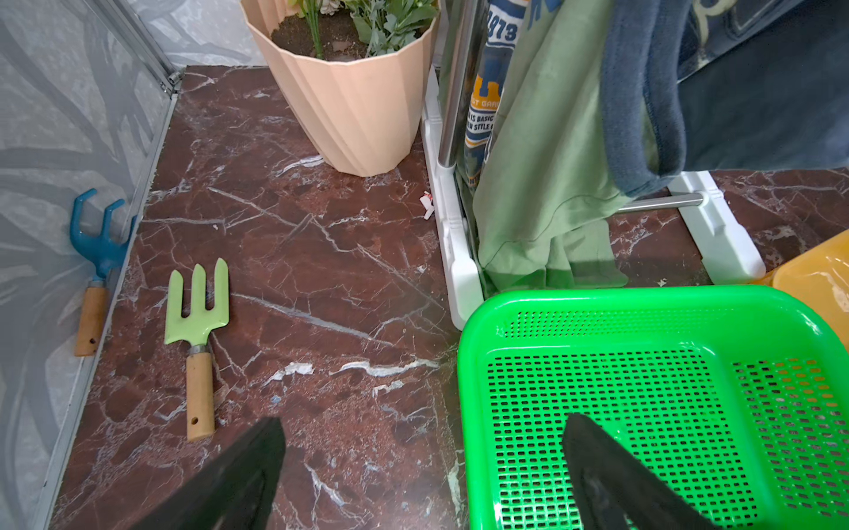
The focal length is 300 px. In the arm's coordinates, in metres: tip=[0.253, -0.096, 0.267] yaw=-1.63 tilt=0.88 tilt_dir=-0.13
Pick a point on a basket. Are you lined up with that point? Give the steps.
Basket: pixel (705, 374)
Where the gripper would land, going straight down: (403, 409)
Error right in the image ≈ 0.370 m
Error up in the image ≈ 0.033 m
Image right, in the arm's axes = (cos(yaw), sin(yaw)) = (cos(-1.63), sin(-1.63)) = (-0.059, -0.998)
Image up, in the arm's axes = (-sin(yaw), cos(yaw)) = (0.998, -0.059)
Move = error right · image right + error up · image up = 0.370 · (-0.059, -0.998) + 0.033 · (0.998, -0.059) = (0.011, -0.371) m
Goal = tip + move = (0.253, -0.096) + (0.011, -0.371) = (0.264, -0.467) m
Length of the move = √(0.011² + (-0.371)²) = 0.371 m
Lined up (within 0.02 m)? 0.371 ≥ 0.02, so no
